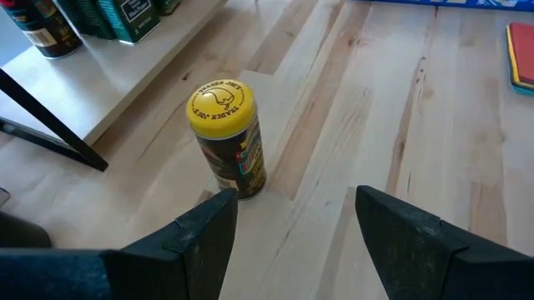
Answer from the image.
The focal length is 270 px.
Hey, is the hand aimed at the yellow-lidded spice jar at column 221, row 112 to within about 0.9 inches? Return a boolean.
False

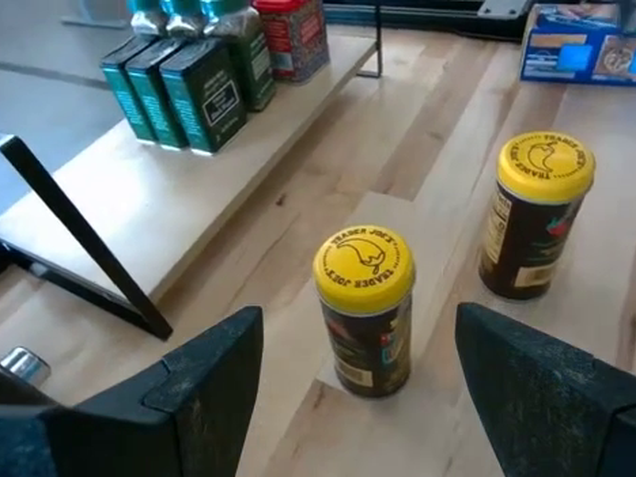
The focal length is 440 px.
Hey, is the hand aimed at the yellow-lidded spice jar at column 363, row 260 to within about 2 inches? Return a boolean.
True

